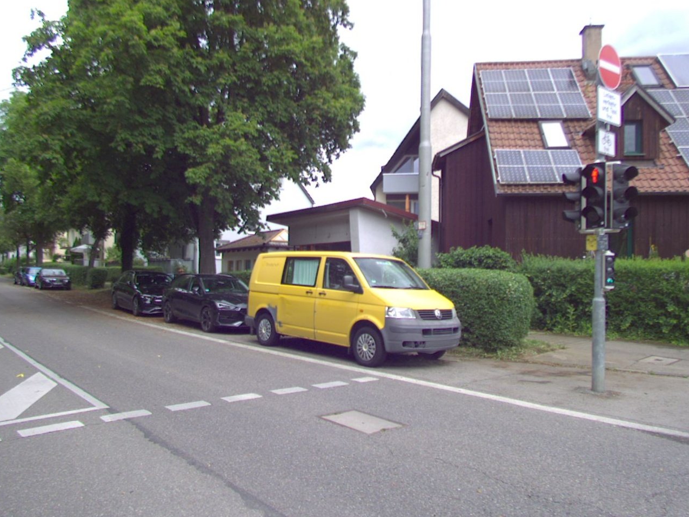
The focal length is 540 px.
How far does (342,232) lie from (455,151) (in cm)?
543

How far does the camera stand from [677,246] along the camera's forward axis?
1530 centimetres

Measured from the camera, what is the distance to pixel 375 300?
885cm

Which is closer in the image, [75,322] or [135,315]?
[75,322]

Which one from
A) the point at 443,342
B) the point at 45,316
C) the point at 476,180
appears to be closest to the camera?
the point at 443,342

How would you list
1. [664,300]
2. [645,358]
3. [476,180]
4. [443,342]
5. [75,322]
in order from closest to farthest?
[443,342]
[645,358]
[664,300]
[75,322]
[476,180]

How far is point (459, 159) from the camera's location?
19.9 metres

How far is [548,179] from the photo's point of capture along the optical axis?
51.0 ft

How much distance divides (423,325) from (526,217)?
838 cm

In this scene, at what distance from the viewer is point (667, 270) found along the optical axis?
479 inches

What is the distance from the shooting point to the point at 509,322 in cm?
1034

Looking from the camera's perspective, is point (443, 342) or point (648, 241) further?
point (648, 241)

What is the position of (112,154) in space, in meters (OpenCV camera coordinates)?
(-7.97, -3.44, 18.31)

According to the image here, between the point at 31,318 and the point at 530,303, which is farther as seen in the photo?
the point at 31,318

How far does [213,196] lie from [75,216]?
9913mm

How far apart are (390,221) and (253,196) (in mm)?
5593

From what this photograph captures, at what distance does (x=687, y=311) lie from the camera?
475 inches

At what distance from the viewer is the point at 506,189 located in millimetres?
15559

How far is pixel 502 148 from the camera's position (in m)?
16.8

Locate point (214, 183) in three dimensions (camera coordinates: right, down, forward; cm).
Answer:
(-403, -226, 1661)

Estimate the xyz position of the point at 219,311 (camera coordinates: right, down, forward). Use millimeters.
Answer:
(-3040, 1257, 12934)

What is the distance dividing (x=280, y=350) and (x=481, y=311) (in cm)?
399

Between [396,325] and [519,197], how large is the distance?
8786 mm
